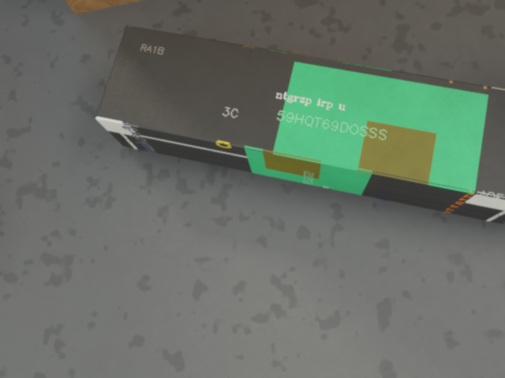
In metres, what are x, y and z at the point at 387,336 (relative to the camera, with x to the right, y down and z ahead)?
(0.056, 0.061, 0.208)

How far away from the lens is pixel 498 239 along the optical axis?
0.21 metres

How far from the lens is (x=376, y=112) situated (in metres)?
0.20

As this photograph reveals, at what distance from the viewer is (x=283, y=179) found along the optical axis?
8.96 inches

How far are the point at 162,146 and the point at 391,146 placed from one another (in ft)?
0.32

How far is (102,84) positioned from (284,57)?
9.7 centimetres

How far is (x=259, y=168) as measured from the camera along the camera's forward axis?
0.724 feet

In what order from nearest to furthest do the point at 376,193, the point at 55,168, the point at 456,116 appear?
1. the point at 456,116
2. the point at 376,193
3. the point at 55,168

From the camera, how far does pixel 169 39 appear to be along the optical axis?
211 mm

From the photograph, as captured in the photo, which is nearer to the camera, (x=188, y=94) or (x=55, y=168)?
(x=188, y=94)

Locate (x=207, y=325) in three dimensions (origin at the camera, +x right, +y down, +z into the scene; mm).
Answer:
(-19, 58, 215)

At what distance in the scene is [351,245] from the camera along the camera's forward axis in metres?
0.22

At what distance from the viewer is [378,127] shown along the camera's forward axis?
0.19m

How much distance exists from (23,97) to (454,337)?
227 mm

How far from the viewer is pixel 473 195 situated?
0.19 m

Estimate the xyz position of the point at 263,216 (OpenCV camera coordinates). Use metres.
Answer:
(0.005, 0.012, 0.225)

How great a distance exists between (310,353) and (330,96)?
0.10 meters

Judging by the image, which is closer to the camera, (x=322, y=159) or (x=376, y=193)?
(x=322, y=159)

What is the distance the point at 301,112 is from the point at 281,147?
1.6 centimetres

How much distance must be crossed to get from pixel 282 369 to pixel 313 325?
0.02 meters

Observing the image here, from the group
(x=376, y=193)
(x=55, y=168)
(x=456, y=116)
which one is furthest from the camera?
(x=55, y=168)

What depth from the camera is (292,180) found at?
8.92 inches
